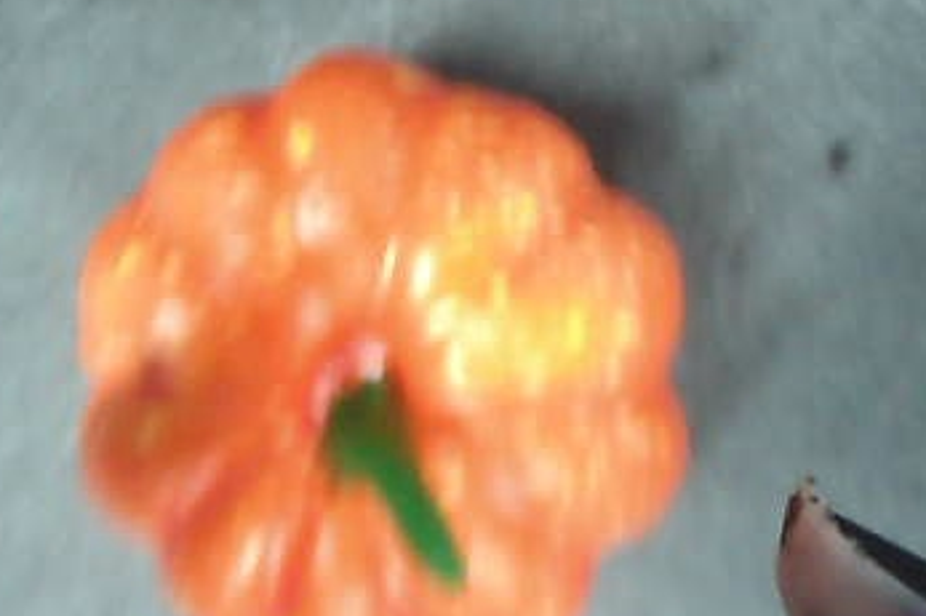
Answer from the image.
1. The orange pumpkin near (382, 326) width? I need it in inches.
Best guess: 2.9 inches.
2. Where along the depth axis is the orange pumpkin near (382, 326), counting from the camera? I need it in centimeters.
I'd estimate 14.4 centimeters.
